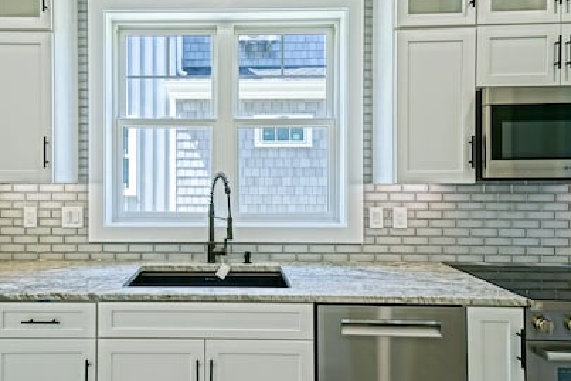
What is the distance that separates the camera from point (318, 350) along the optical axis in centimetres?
213

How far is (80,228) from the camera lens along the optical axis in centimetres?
277

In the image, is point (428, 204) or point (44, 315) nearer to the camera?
point (44, 315)

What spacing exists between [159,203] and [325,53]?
4.18ft

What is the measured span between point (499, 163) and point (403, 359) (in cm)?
98

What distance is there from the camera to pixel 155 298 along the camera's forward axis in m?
2.07

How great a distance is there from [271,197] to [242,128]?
424 mm

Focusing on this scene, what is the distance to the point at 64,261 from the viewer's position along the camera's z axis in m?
2.74

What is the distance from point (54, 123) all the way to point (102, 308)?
0.95 metres

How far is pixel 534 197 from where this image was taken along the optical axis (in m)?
2.94

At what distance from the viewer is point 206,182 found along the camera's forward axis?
296 centimetres

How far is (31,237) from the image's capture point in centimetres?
275

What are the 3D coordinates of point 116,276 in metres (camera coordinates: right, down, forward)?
(-0.78, 0.40, 2.37)

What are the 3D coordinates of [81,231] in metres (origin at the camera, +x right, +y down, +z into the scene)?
(-1.12, 0.23, 2.78)

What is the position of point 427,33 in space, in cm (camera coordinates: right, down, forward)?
(65, -73, 253)

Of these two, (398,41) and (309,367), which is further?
(398,41)

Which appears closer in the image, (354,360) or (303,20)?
(354,360)

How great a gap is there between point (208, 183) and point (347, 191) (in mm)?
769

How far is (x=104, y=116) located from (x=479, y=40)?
6.28 ft

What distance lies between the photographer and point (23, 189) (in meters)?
2.73

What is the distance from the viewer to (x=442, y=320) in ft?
7.05
